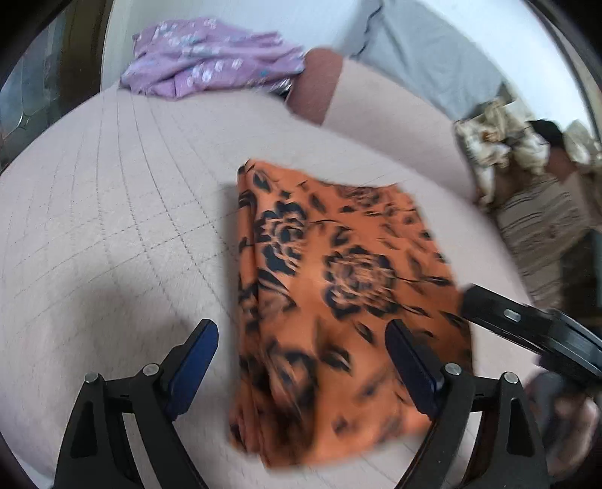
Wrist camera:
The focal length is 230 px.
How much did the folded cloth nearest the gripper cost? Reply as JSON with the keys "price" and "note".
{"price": null, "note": "The price can't be told from the photo."}
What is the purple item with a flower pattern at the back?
It is a crumpled piece of purple floral cloth.
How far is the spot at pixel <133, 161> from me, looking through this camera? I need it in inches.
~8.6 in.
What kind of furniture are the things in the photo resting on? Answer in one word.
Bed
